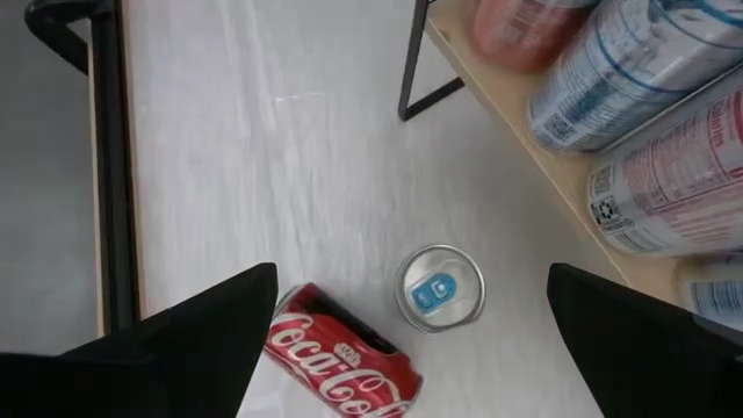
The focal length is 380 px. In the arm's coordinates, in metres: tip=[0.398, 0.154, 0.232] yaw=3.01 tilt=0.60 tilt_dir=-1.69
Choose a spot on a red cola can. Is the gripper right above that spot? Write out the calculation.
Red cola can: at (340, 362)
Where the gripper would land: (394, 292)
Error right in the image ≈ -0.036 m
Error up in the image ≈ -0.046 m
Image right, in the arm's axes = (cos(yaw), sin(yaw)) = (cos(3.01), sin(3.01)) = (-0.991, 0.131)
Image up, in the arm's axes = (-sin(yaw), cos(yaw)) = (-0.131, -0.991)
Move = error right × image right + error up × image up = -0.036 × (-0.991, 0.131) + (-0.046) × (-0.131, -0.991) = (0.042, 0.041) m
Goal = tip + move = (0.398, 0.154) + (0.042, 0.041) = (0.440, 0.195) m
Length of the move = √(0.042² + 0.041²) = 0.059 m
Lined up (within 0.02 m)? 0.059 ≥ 0.02, so no
